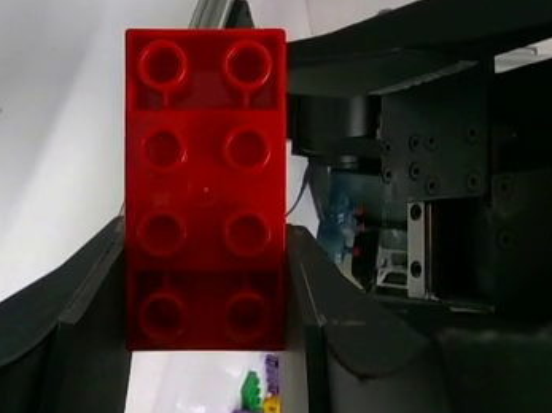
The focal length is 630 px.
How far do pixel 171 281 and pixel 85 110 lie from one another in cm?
25.4

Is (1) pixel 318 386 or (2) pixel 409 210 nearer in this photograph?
(1) pixel 318 386

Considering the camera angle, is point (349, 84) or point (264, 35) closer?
point (264, 35)

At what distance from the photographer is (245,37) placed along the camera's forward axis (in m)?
0.122

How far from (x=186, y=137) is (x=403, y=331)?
0.188 ft

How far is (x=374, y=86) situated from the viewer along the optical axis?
208mm

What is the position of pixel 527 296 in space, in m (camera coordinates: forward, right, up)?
(0.179, 0.069, -0.024)

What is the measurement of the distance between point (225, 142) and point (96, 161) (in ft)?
0.886

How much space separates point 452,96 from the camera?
205 millimetres

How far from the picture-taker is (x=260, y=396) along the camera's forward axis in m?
0.783

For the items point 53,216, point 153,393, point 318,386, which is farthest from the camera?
point 153,393

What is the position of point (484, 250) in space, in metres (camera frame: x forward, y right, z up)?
(0.218, 0.070, -0.014)

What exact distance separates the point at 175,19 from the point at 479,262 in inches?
12.68

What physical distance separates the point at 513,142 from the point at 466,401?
174mm

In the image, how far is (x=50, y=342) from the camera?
79 millimetres

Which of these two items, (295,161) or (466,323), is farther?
(295,161)

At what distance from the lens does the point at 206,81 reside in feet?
0.406

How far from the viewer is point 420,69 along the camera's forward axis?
0.635 ft

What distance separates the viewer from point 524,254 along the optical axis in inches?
7.10

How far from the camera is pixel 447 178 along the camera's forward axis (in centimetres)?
20.7

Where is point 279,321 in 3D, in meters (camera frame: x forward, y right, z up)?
(0.126, 0.000, -0.023)

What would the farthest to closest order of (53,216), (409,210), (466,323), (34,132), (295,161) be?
1. (295,161)
2. (53,216)
3. (34,132)
4. (409,210)
5. (466,323)
